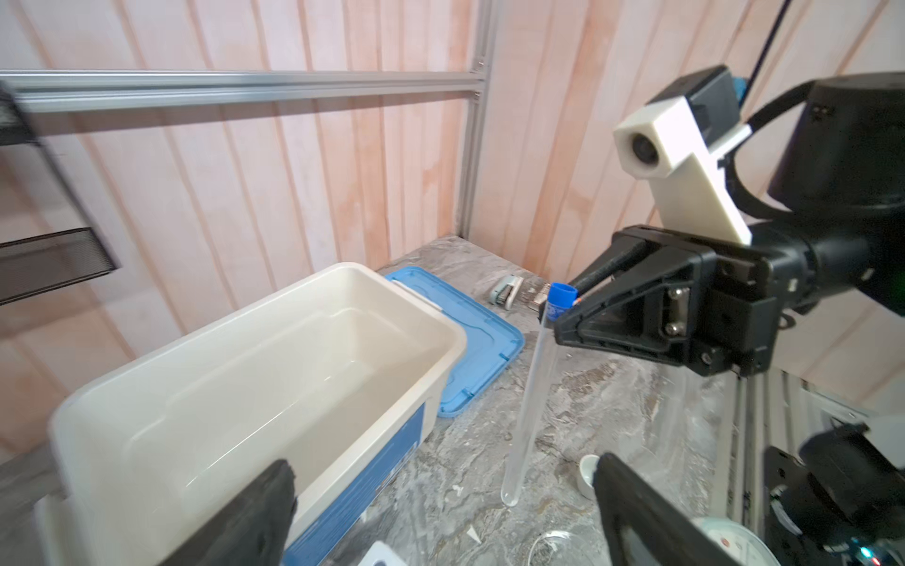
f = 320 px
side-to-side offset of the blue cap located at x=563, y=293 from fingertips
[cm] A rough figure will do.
Something like 7 cm right.
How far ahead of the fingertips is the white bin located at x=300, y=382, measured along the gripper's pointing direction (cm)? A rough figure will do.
It's 31 cm.
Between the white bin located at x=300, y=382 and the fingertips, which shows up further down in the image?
In the image, the fingertips appear further down.
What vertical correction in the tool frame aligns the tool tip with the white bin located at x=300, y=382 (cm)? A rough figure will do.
Move the gripper 24 cm down.
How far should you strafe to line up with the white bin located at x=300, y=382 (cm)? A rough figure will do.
21 cm left, approximately.
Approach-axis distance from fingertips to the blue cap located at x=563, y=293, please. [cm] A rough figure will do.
About 11 cm.
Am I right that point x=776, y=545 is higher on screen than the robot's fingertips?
No.
